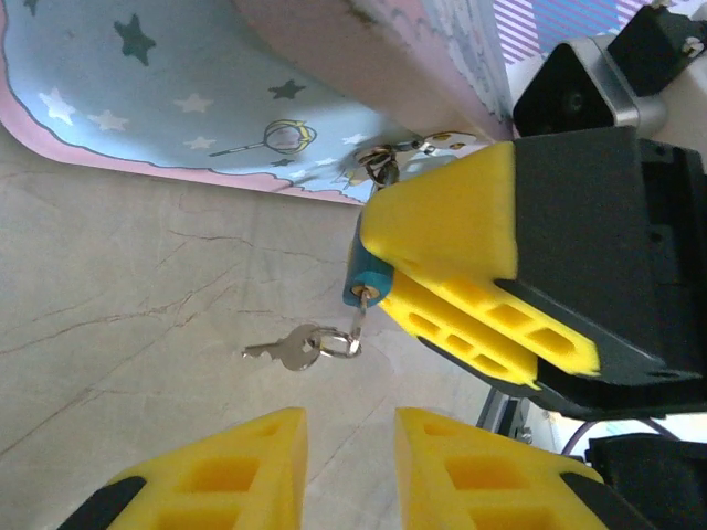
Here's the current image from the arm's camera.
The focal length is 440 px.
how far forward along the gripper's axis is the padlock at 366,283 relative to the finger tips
around 3.0 centimeters
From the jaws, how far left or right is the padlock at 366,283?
0.4 centimeters to the right
